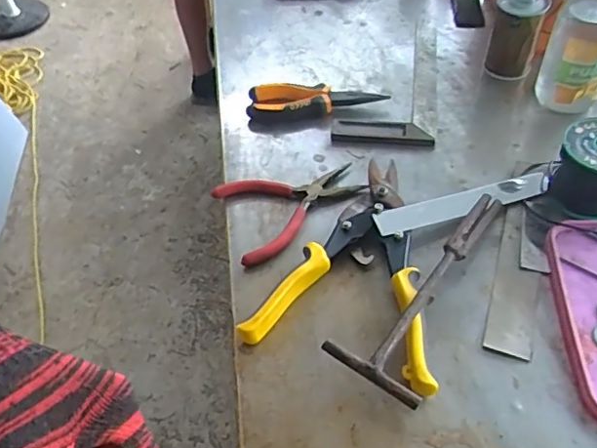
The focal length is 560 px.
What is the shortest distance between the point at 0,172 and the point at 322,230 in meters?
1.398

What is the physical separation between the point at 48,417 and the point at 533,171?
48.2 cm

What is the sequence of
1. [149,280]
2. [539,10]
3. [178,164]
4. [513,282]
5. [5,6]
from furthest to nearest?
1. [5,6]
2. [178,164]
3. [149,280]
4. [539,10]
5. [513,282]

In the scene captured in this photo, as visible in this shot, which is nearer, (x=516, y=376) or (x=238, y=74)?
(x=516, y=376)

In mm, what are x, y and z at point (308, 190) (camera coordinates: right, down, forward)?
(10, -33, 556)

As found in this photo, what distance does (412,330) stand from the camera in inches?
16.81

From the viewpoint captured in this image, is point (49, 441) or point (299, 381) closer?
point (49, 441)

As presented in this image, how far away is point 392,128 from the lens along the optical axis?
24.05 inches

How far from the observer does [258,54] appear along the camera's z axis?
2.412 ft

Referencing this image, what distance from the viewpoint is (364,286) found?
48.9cm

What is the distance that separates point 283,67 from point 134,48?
1.667 metres

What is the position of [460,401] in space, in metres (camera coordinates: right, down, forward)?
(0.121, 0.133, 0.416)

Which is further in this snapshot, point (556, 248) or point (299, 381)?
point (556, 248)

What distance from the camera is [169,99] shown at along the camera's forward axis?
1968 mm

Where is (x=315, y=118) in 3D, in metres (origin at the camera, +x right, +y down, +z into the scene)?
(0.019, -0.120, 0.630)

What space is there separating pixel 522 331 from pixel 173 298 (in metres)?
1.077

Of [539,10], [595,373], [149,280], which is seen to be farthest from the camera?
[149,280]

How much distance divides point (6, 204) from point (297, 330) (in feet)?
4.637

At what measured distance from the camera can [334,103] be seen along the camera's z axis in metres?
0.635

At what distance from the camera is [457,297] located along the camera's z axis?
47.6 cm

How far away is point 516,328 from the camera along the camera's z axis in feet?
1.478

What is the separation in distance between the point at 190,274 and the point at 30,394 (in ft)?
3.921

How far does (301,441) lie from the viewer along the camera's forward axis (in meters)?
0.406
